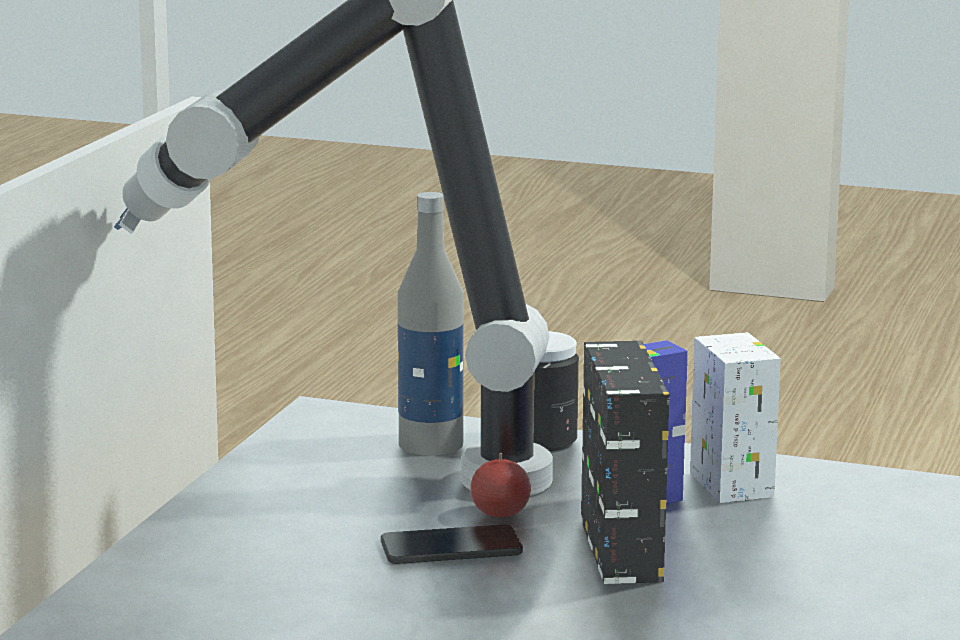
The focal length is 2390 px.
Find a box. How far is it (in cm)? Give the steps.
Pixel: (734, 417)
Endpoints: (732, 501), (737, 333)
Apparent size = sqrt((737 - 732)**2 + (501 - 333)**2) = 168 px
Real size ~ 18.8 cm
Depth = focal length * real size / apparent size = 2390 * 18.8 / 168 = 267.5 cm
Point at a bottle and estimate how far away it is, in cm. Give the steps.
Pixel: (430, 341)
Endpoints: (431, 192), (431, 454)
Apparent size = 454 - 192 = 262 px
Real size ~ 30.7 cm
Depth = focal length * real size / apparent size = 2390 * 30.7 / 262 = 280.0 cm
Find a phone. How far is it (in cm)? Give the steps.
Pixel: (451, 544)
Endpoints: (383, 548), (519, 539)
Apparent size = sqrt((519 - 383)**2 + (548 - 539)**2) = 136 px
Real size ~ 14.4 cm
Depth = focal length * real size / apparent size = 2390 * 14.4 / 136 = 253.1 cm
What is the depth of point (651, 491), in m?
2.388
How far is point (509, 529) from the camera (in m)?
2.529
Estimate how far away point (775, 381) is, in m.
2.598
